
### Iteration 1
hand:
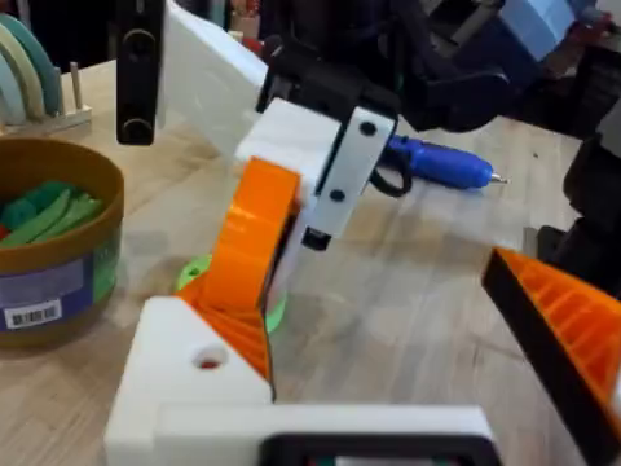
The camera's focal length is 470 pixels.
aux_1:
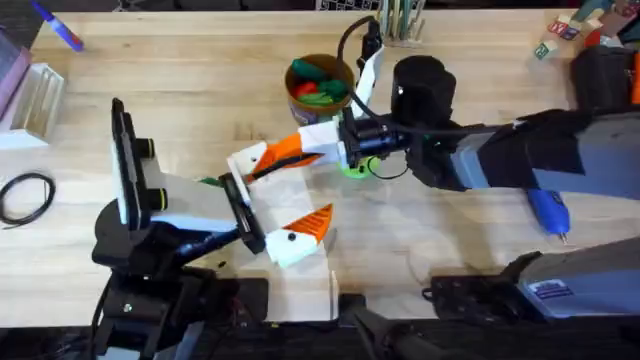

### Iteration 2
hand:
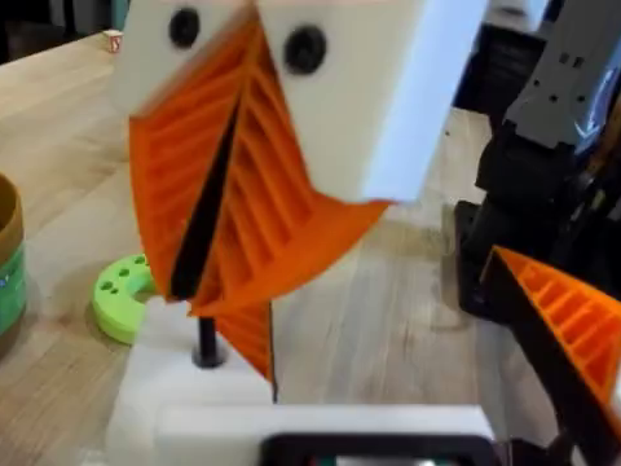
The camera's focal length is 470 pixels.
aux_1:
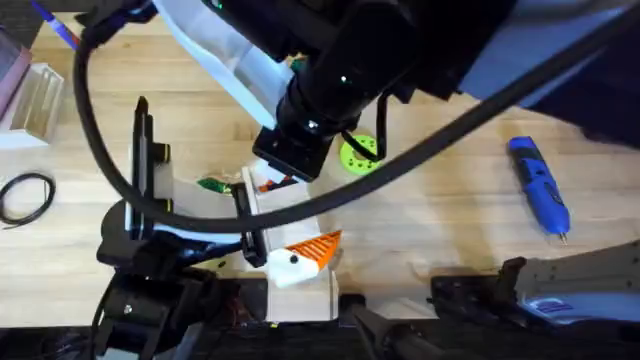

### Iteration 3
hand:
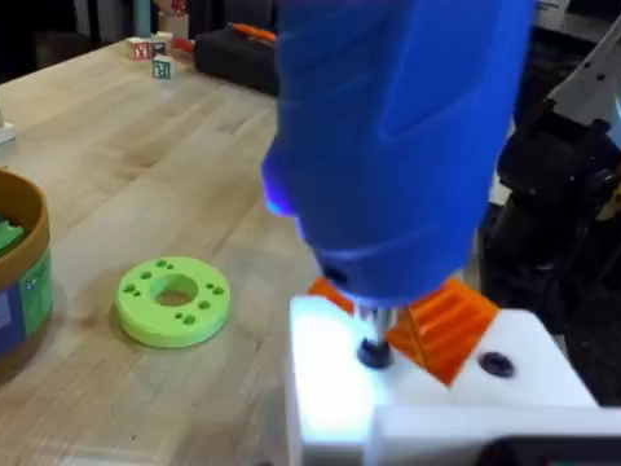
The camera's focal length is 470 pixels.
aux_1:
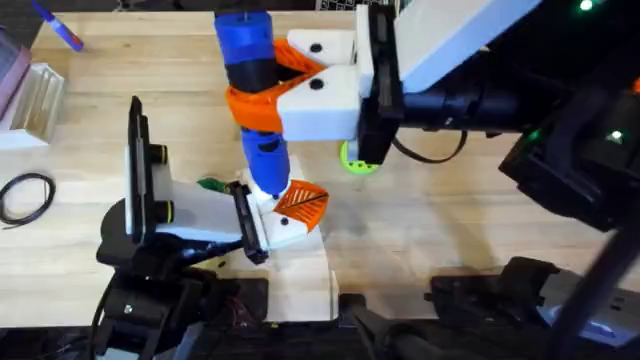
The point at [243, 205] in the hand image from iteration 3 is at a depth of 51.9 cm.
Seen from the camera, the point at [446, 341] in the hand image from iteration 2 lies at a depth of 40.8 cm.
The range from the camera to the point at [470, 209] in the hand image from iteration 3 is 10.0 cm.
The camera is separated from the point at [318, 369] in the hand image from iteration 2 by 35.2 cm.
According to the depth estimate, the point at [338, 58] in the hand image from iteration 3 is 8.3 cm from the camera.
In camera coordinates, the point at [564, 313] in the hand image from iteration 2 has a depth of 14.5 cm.
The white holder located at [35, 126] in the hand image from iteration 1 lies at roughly 52.9 cm from the camera.
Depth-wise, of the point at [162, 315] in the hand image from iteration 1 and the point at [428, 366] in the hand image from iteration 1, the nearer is the point at [162, 315] in the hand image from iteration 1.
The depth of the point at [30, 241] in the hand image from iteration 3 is 26.4 cm.
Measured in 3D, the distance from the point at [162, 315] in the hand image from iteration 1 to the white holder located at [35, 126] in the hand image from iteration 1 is 51.9 cm.
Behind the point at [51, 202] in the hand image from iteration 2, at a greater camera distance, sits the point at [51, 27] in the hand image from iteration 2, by 175.8 cm.
